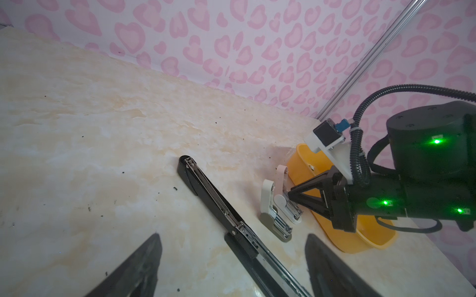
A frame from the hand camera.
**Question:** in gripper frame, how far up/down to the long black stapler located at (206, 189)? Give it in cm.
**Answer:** down by 8.6 centimeters

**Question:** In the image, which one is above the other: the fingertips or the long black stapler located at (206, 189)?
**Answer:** the long black stapler located at (206, 189)

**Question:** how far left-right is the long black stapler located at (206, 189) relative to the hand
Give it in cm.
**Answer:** left by 3.7 centimeters

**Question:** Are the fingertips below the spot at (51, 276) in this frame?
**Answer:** no

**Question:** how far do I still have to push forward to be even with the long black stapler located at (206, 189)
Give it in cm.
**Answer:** 14.7 centimeters

